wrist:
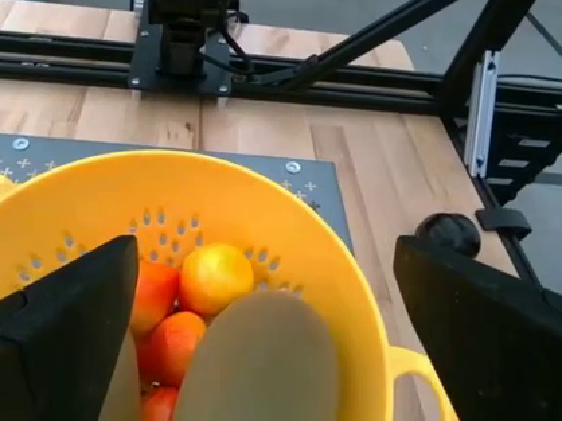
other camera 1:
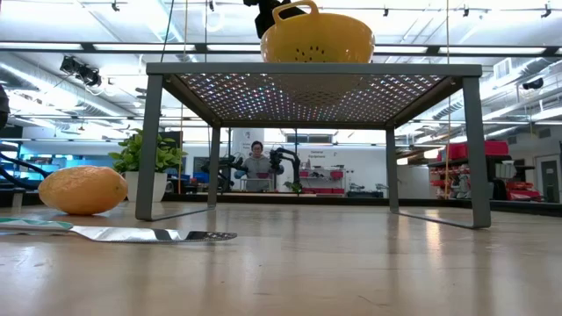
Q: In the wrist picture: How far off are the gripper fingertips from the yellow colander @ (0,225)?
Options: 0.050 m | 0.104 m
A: 0.104 m
